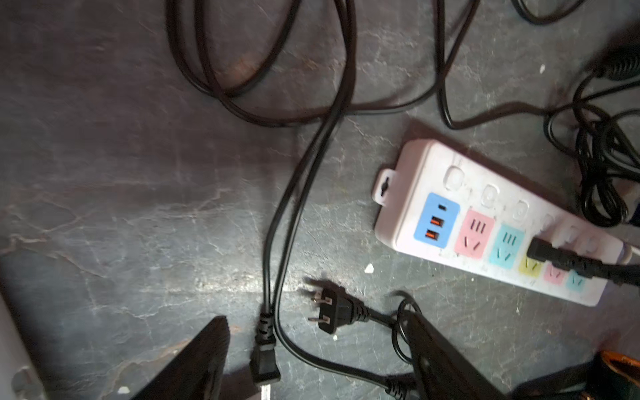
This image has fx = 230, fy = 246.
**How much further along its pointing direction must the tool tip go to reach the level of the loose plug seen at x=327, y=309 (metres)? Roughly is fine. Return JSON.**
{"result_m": 0.06}

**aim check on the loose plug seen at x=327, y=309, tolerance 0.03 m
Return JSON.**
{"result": false}

